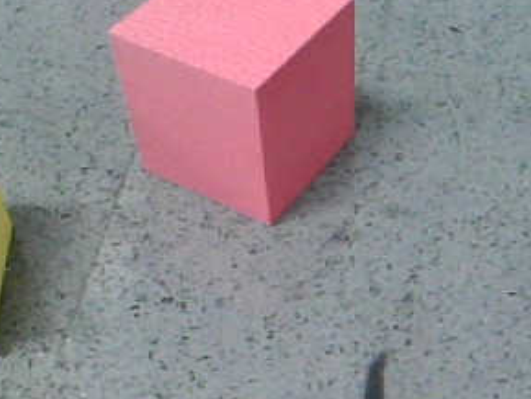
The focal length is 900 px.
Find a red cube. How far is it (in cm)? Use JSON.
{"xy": [236, 63], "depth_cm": 28.7}
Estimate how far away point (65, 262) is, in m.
0.314
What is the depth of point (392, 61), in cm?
38.8
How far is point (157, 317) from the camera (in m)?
0.297
